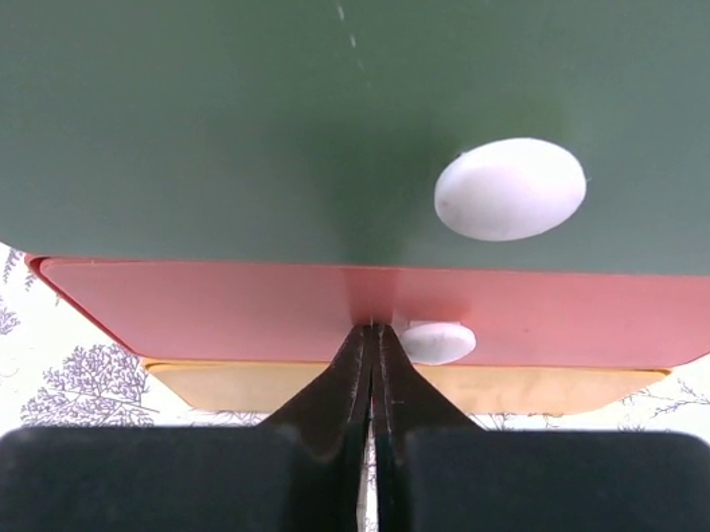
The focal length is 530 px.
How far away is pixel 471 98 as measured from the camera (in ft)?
0.261

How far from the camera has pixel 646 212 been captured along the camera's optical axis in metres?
0.100

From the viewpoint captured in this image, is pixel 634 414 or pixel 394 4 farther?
pixel 634 414

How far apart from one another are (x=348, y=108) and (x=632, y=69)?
42mm

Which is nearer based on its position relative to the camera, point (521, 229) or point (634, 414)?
point (521, 229)

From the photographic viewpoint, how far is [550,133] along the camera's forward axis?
0.278ft

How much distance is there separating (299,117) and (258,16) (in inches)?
0.70

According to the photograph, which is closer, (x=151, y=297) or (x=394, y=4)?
(x=394, y=4)

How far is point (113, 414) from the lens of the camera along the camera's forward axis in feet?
0.797

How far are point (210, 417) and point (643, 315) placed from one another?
0.186 m

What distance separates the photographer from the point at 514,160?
3.38 inches

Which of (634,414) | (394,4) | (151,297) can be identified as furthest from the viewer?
(634,414)

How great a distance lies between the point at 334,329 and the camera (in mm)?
160

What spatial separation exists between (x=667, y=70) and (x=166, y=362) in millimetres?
174

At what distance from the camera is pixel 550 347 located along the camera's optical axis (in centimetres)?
16.9

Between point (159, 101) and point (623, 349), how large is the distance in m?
0.155

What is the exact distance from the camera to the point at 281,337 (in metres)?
0.169

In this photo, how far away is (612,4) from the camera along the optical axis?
0.066 m

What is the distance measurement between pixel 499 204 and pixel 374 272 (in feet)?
0.143

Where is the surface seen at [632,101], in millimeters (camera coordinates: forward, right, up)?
(78, 42, 25)

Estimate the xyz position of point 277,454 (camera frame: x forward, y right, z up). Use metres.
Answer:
(0.034, -0.005, -0.012)

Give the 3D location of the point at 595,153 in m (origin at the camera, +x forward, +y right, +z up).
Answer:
(0.088, 0.041, 0.019)

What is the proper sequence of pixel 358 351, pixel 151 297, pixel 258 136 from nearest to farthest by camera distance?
pixel 258 136, pixel 358 351, pixel 151 297
